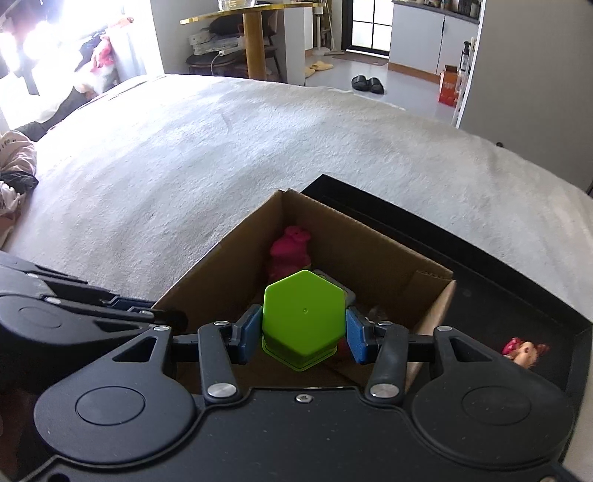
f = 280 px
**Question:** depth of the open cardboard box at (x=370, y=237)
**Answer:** Looks like 18.6 cm.

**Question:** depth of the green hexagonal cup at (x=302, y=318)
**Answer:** Looks like 12.6 cm.

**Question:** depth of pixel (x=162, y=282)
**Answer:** Looks like 26.8 cm.

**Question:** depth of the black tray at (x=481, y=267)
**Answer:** Looks like 25.5 cm.

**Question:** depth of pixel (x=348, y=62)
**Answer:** Looks like 222.1 cm.

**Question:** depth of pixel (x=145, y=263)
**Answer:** Looks like 28.5 cm.

